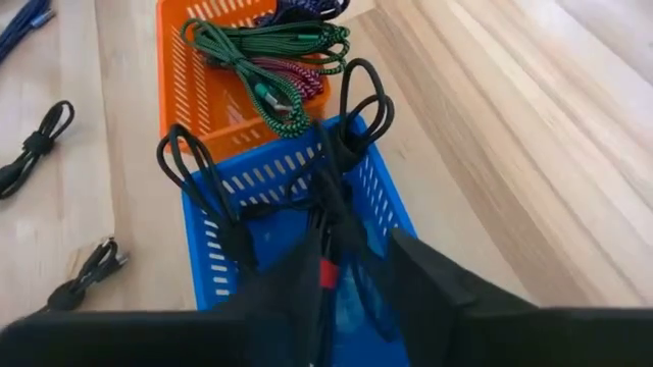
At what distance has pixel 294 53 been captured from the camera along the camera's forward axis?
20.5cm

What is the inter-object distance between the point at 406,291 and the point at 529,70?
232 millimetres

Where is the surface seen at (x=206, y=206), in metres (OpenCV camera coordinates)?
(-0.068, 0.012, 0.191)

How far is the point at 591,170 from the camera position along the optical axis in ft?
0.679

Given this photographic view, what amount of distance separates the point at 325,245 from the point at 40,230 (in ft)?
0.835

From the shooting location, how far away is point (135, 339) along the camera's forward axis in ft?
0.115

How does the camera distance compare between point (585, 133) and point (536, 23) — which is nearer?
point (585, 133)

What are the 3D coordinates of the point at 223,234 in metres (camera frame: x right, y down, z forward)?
(-0.058, 0.029, 0.193)

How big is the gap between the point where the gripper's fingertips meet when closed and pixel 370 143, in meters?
0.077

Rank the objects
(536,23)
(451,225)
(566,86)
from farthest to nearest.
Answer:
(536,23) → (566,86) → (451,225)

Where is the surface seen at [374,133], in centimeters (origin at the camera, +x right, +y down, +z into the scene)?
(2.6, -2.6, 16.8)

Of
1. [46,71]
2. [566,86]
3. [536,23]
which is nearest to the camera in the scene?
[566,86]

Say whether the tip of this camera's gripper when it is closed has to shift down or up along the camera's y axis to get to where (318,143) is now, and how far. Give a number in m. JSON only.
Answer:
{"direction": "up", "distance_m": 0.043}

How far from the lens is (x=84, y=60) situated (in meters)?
0.352

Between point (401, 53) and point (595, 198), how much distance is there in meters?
0.170

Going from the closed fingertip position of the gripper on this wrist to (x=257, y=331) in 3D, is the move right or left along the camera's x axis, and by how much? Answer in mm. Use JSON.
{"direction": "left", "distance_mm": 18}

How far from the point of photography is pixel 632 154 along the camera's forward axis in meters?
0.206

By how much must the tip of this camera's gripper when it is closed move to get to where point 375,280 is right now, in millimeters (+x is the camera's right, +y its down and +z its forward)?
(19, 35, 77)

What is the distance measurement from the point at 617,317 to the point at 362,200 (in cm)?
18.1

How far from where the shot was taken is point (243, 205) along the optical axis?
0.723 ft

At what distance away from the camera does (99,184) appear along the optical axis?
0.283 meters

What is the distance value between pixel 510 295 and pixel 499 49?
0.249m

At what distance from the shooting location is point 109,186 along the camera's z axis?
280 mm

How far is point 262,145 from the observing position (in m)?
0.194

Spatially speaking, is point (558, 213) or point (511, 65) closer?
point (558, 213)

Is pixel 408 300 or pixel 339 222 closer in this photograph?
pixel 408 300

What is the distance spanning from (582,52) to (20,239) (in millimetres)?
469
